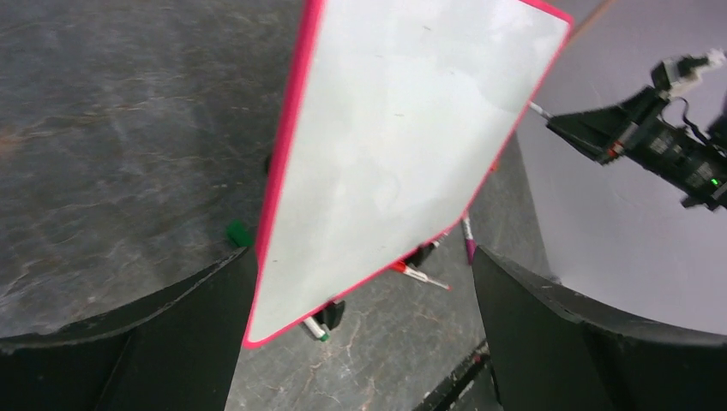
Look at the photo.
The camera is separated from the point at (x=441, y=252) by 21 inches.
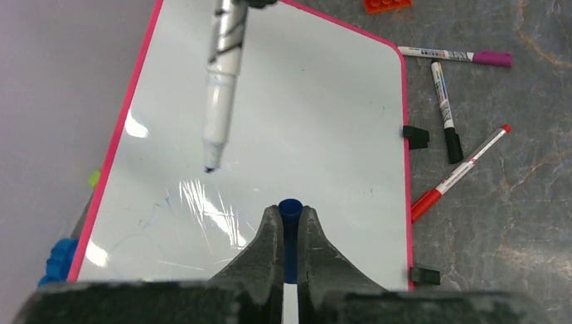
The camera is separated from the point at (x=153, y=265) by 10 inches.
